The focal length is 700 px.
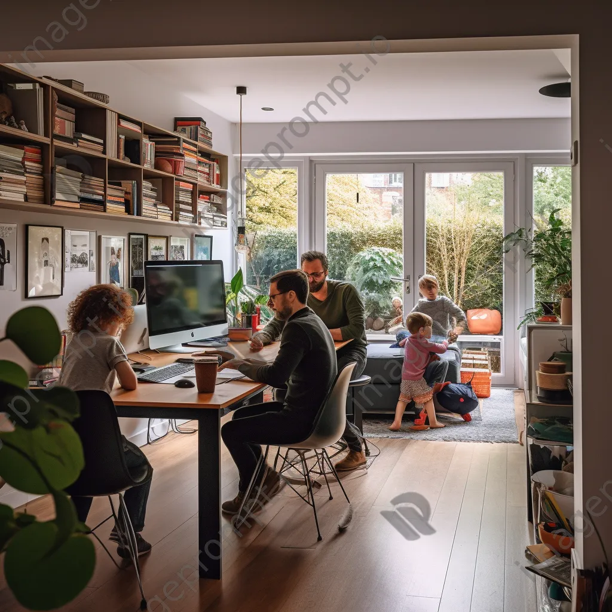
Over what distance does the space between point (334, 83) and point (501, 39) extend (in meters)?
3.27

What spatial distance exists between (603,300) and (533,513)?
1352 mm

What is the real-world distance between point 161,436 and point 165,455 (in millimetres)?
518

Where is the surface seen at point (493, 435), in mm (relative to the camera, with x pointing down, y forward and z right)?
(985, 5289, 1425)

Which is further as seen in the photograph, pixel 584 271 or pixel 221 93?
pixel 221 93

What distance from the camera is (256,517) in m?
3.58

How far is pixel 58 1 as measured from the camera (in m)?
2.50

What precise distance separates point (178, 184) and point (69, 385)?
273 cm

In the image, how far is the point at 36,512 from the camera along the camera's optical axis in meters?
3.48

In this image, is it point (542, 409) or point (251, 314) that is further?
point (251, 314)

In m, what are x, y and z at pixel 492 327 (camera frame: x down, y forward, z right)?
(0.22, 7.24, 1.94)

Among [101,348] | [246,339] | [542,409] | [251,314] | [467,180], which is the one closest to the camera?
[101,348]

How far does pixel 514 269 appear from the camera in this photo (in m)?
7.16

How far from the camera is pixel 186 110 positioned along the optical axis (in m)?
5.98

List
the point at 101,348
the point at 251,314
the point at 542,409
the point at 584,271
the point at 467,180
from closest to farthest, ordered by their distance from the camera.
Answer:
1. the point at 584,271
2. the point at 101,348
3. the point at 542,409
4. the point at 251,314
5. the point at 467,180

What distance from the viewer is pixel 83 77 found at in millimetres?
4371

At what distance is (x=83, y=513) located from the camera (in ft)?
9.31

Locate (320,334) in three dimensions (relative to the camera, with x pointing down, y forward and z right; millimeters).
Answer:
(134, 3225, 65)

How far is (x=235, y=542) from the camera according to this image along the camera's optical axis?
3.25 metres

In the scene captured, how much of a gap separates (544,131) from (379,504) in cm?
459

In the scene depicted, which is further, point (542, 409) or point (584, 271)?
point (542, 409)

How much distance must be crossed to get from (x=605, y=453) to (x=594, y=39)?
1.37m

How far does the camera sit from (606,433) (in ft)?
7.67
